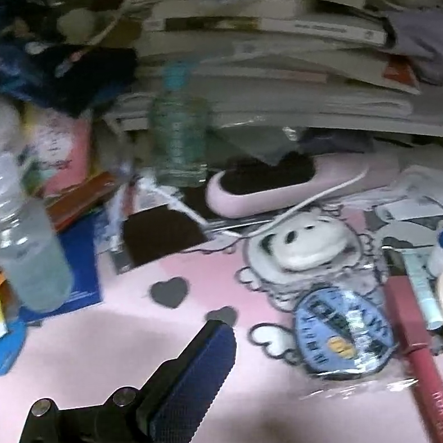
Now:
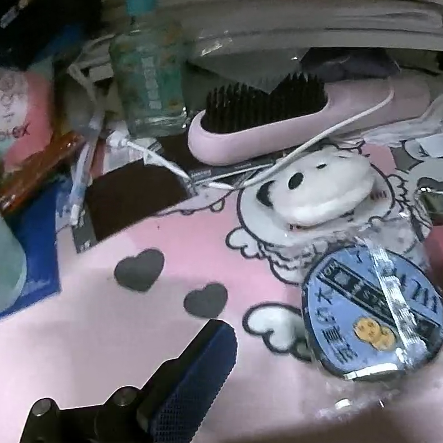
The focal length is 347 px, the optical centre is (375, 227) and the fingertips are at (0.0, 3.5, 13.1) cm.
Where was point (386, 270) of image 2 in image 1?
[352, 305]
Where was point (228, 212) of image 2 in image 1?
[238, 254]
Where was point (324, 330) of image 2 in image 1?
[306, 342]
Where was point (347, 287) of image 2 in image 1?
[324, 315]
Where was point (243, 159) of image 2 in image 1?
[249, 214]
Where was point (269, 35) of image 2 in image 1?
[274, 114]
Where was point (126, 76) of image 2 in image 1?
[157, 134]
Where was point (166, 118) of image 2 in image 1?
[186, 172]
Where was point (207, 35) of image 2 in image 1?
[225, 109]
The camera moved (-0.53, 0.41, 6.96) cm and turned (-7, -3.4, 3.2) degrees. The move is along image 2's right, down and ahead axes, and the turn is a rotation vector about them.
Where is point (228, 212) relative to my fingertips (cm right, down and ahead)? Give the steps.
Match in image 1: (238, 254)
Lens distortion: significant, but it mostly cancels in the depth
With the camera's turn undone = (238, 254) rotated by (7, 3.4, -3.2) degrees = (262, 218)
Shift in x = 262 - 228 = 34 px
Pixels from centre = 262 - 375 = -113 px
Depth = (focal length * move right - pixels from centre * move ahead) / shift = (347 * (-0.53) - (-113) * 6.96) / 34 = (-183.91 - (-786.48)) / 34 = 602.57 / 34 = 17.7 cm
Right of the camera ≈ -8.0 cm
Down from the camera ≈ -0.8 cm
From the fingertips = (right, down, depth) - fingertips = (-8.0, -0.8, 17.7) - (0.0, 3.5, 13.1) = (-8.0, -4.3, 4.6) cm
Between the fingers? no
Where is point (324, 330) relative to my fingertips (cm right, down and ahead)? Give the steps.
Match in image 1: (306, 342)
Lens distortion: too large to triangulate
Depth ≈ 13.6 cm
Right of the camera ≈ -2.1 cm
Down from the camera ≈ 4.2 cm
From the fingertips = (right, down, depth) - fingertips = (-2.1, 4.2, 13.6) - (0.0, 3.5, 13.1) = (-2.1, 0.7, 0.5) cm
Between the fingers? maybe
